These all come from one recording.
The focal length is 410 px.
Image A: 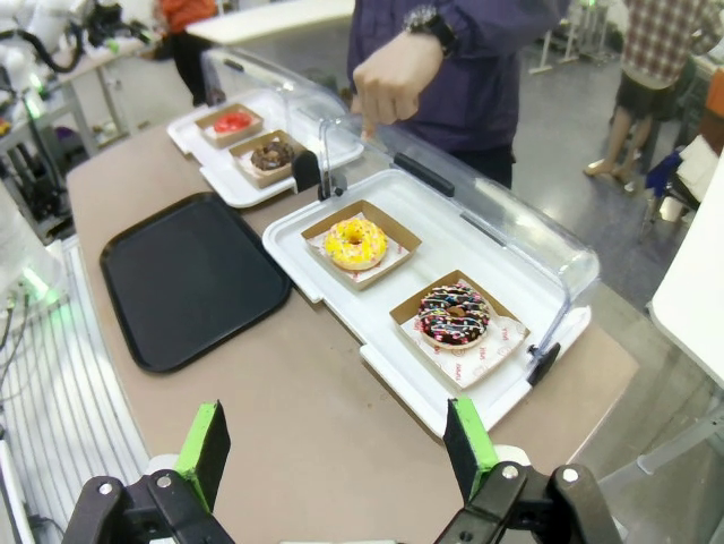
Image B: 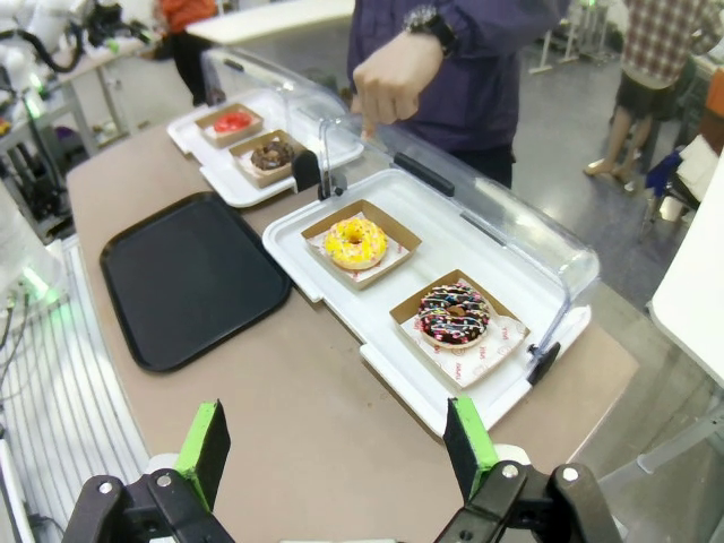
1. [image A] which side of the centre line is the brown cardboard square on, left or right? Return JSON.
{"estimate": "left"}
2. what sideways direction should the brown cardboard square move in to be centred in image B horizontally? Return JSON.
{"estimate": "right"}
